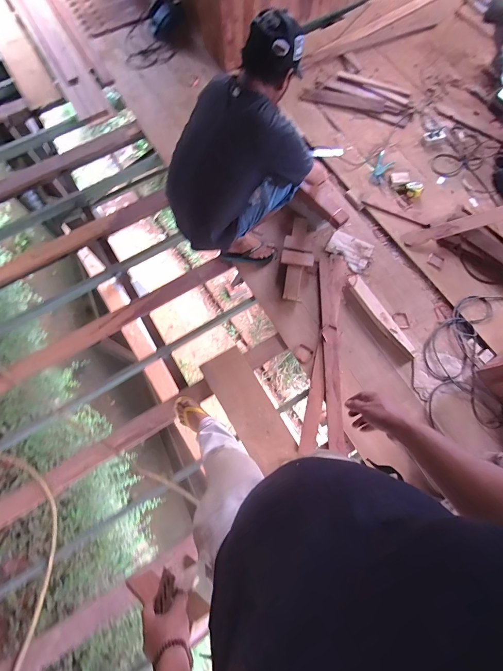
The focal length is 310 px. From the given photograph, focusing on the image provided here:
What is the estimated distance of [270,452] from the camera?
49.53 inches

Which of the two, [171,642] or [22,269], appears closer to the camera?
[171,642]

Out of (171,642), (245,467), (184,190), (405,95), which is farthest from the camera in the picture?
(405,95)

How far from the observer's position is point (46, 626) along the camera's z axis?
1960 millimetres

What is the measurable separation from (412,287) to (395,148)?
2.626ft

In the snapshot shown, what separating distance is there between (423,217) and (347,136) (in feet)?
2.08

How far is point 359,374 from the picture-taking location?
1356 mm

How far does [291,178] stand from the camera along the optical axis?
1130 millimetres

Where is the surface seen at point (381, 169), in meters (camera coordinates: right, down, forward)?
(0.674, -0.865, 1.608)

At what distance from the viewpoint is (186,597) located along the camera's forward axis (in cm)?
57.9

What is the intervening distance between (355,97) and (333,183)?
1.907 ft

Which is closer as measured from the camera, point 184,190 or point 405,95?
point 184,190

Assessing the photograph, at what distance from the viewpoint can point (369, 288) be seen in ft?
4.70

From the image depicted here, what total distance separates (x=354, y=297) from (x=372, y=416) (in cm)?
93.6

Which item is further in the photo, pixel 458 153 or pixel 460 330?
pixel 458 153

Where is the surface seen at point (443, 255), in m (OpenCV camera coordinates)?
(0.929, -0.385, 1.496)

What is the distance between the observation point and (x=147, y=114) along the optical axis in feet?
5.56

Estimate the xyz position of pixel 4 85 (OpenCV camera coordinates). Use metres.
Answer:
(-1.555, -1.578, 1.949)

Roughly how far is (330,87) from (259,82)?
104.3 centimetres

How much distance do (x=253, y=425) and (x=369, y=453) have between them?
19.14 inches

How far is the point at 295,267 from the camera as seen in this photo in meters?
1.46

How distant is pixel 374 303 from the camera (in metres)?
1.41

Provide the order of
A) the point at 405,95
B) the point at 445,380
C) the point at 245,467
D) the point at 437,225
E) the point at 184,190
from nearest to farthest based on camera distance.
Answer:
the point at 245,467 < the point at 184,190 < the point at 445,380 < the point at 437,225 < the point at 405,95
